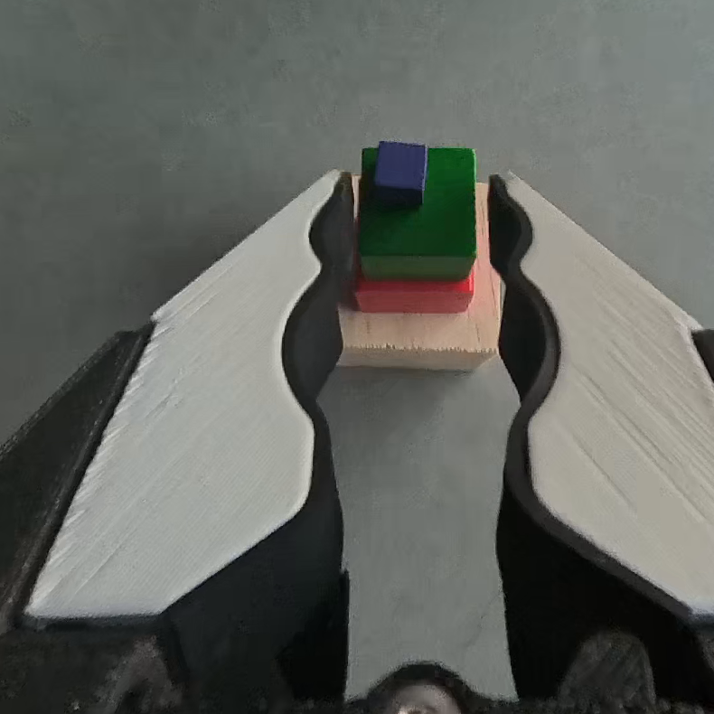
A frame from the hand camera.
1. What's the range from the camera to the spot at 615,225, in millimetres? Answer in a sentence.
The spot at 615,225 lies at roughly 257 mm from the camera.
2. What's the range from the camera to the spot at 407,120, in millimetres? Answer in a sentence.
The spot at 407,120 lies at roughly 264 mm from the camera.
3. What's the range from the camera to the spot at 681,182, in millimetres? Answer in a sentence.
The spot at 681,182 lies at roughly 258 mm from the camera.
4. What's the range from the camera to the spot at 518,712, in millimetres? Answer in a sentence.
The spot at 518,712 lies at roughly 57 mm from the camera.
5. What's the range from the camera to the spot at 506,551, in millimetres? Answer in a sentence.
The spot at 506,551 lies at roughly 231 mm from the camera.
